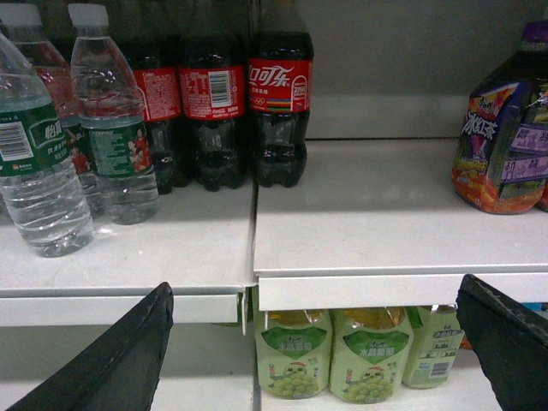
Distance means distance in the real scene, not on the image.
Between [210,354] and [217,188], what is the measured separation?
26.7cm

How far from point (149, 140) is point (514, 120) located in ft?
1.31

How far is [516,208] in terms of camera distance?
38.6 centimetres

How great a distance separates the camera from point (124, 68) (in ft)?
1.10

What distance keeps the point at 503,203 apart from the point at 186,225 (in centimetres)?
36.0

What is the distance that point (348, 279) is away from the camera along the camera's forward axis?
1.015ft

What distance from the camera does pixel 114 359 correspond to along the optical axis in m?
0.07

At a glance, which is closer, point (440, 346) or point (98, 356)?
point (98, 356)

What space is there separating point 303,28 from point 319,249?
0.26 m

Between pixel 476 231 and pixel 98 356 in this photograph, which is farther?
pixel 476 231

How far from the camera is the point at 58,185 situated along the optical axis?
0.32m

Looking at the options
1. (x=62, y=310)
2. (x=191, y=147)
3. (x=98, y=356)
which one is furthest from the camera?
(x=191, y=147)

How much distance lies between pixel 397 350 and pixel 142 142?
0.37m

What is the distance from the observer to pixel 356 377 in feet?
1.39

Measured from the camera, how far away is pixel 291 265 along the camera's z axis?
0.32 m

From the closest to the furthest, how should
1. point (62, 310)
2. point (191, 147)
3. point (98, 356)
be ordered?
point (98, 356) < point (62, 310) < point (191, 147)

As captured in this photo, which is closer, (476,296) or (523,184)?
(476,296)

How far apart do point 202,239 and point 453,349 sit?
33.8cm

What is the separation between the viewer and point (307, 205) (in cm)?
41.8

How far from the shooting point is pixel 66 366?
0.220 feet

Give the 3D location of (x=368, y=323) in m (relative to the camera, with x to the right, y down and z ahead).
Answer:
(0.098, 0.123, 0.379)

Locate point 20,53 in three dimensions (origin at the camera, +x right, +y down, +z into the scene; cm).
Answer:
(-21.9, -13.4, 28.9)

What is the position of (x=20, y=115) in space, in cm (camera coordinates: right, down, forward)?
(-21.3, -8.0, 28.1)
